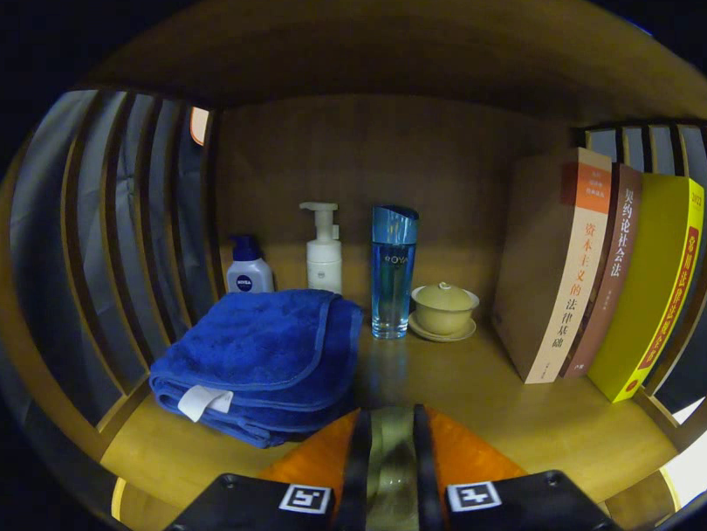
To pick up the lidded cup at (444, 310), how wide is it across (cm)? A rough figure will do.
~7 centimetres
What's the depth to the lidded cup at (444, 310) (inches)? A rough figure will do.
~13 inches
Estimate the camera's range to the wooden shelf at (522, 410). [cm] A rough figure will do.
~24 centimetres
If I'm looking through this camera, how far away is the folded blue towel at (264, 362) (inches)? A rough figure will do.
~8 inches
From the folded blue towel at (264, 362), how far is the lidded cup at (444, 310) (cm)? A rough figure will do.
~21 centimetres
